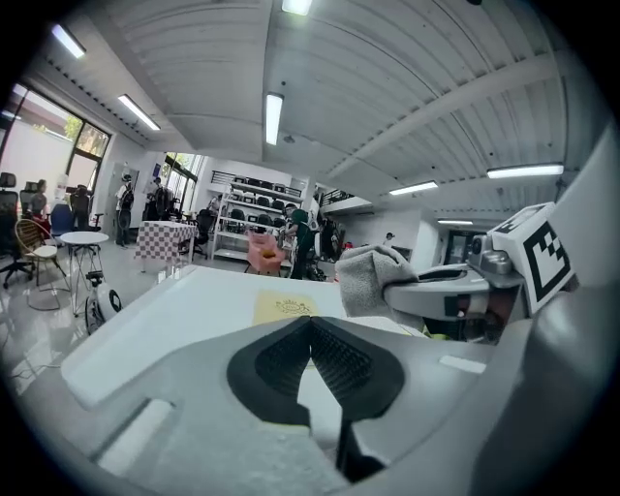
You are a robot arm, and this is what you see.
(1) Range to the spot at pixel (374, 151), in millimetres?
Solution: 2430 millimetres.
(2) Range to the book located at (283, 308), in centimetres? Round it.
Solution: 35 centimetres.
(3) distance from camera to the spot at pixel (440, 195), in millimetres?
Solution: 3286 millimetres.
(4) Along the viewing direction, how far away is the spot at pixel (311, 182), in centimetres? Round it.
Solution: 419 centimetres.
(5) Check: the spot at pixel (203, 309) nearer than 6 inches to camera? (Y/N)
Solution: N.
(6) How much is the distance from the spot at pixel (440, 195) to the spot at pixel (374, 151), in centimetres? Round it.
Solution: 268 centimetres.
